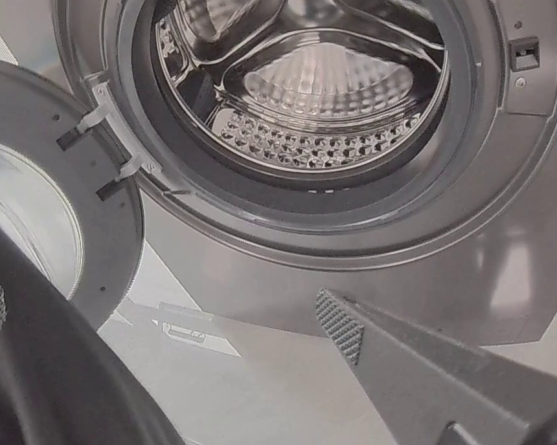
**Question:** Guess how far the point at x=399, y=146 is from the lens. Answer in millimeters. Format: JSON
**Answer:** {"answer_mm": 364}

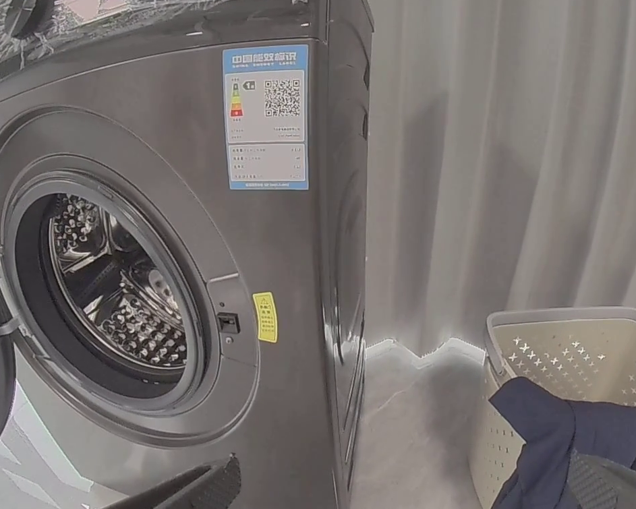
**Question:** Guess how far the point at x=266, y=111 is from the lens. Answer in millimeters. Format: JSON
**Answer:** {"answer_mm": 259}

